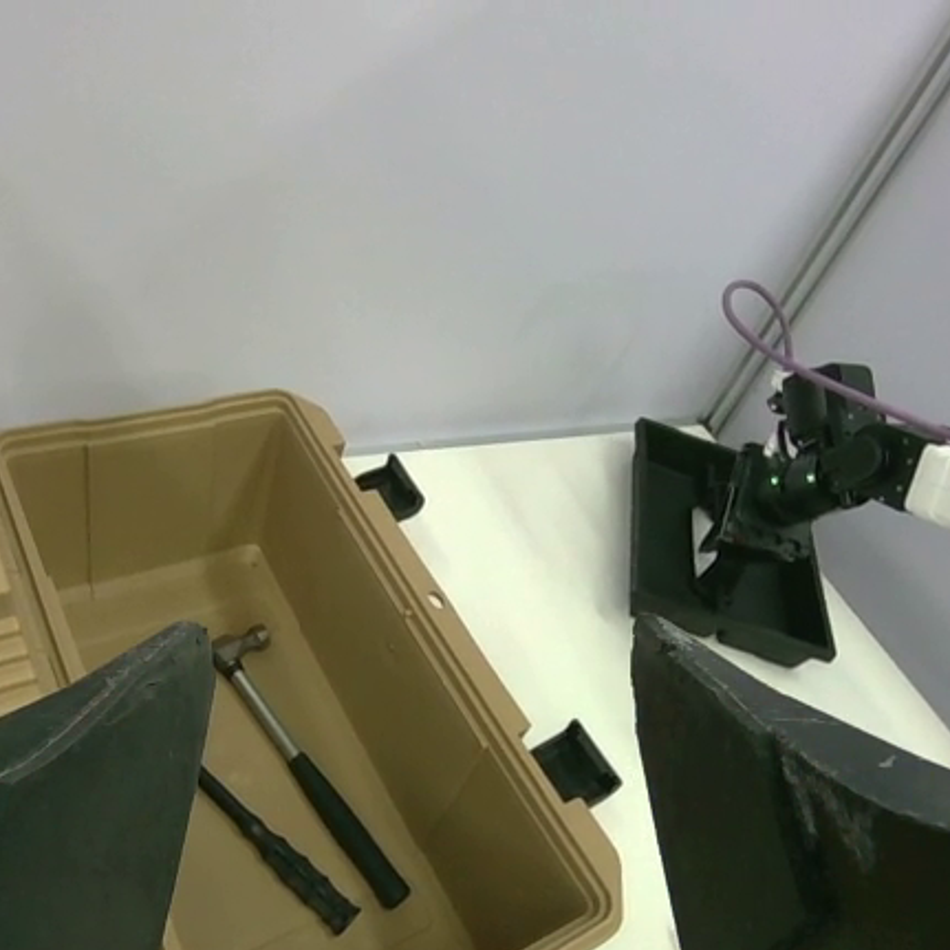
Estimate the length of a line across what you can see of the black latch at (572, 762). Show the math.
Physical span: about 4.8 cm
Opposite edges: (554, 736), (600, 801)
Span in the image = sqrt((600 - 554)^2 + (801 - 736)^2) = 80 px
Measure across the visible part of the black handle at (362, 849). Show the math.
Physical span: about 12.6 cm
Opposite edges: (297, 757), (400, 903)
Span in the image = sqrt((400 - 297)^2 + (903 - 757)^2) = 179 px
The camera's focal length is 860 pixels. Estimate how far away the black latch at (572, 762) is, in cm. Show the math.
Distance = focal length * physical span / span in the image = 860 * 4.8 / 80 = 51.6 cm
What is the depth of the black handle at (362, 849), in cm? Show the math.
Distance = focal length * physical span / span in the image = 860 * 12.6 / 179 = 60.5 cm
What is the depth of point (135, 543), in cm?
68.5
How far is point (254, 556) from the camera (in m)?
0.759
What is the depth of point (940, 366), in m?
0.876
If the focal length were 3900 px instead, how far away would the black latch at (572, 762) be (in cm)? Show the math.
Distance = focal length * physical span / span in the image = 3900 * 4.8 / 80 = 234.0 cm
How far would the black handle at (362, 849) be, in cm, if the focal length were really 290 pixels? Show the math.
Distance = focal length * physical span / span in the image = 290 * 12.6 / 179 = 20.4 cm
